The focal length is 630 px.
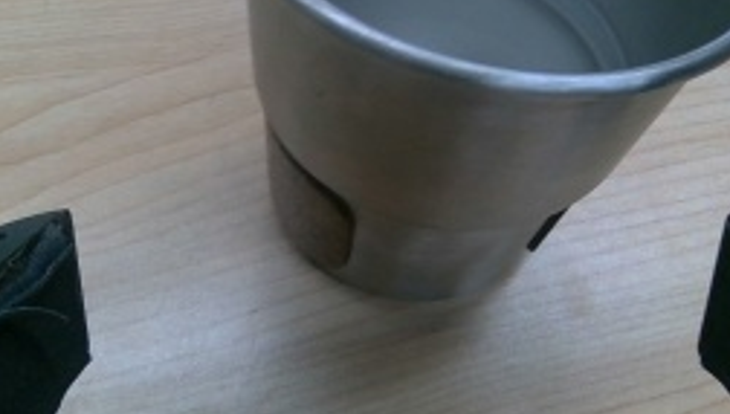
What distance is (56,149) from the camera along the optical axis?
6.11 inches

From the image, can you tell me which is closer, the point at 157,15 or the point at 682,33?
the point at 682,33

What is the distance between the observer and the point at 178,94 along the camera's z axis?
0.548 ft

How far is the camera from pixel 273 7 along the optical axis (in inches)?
3.05

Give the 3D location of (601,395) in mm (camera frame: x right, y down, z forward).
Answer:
(51, 41, 138)

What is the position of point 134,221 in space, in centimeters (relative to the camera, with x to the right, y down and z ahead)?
(-5.5, 0.3, 14.8)

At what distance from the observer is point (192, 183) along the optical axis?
0.506 ft

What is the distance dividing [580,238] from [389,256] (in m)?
0.059

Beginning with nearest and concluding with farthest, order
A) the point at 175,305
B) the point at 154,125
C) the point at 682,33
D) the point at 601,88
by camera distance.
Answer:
the point at 601,88, the point at 682,33, the point at 175,305, the point at 154,125

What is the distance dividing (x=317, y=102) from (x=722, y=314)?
0.060 m

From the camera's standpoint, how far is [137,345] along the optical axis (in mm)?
134

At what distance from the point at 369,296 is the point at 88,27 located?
112mm

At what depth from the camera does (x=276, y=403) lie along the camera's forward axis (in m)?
0.131

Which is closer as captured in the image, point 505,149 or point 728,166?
point 505,149

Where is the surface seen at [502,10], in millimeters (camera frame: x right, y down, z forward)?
(28, -41, 133)

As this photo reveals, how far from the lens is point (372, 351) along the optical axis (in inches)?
5.43

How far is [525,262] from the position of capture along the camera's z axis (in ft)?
0.498

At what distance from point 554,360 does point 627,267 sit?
3.1cm

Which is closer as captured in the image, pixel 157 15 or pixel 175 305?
pixel 175 305

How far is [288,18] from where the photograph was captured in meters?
0.076

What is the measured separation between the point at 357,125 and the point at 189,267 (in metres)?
0.075

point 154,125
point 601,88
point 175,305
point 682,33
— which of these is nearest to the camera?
point 601,88

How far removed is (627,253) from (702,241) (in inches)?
0.79
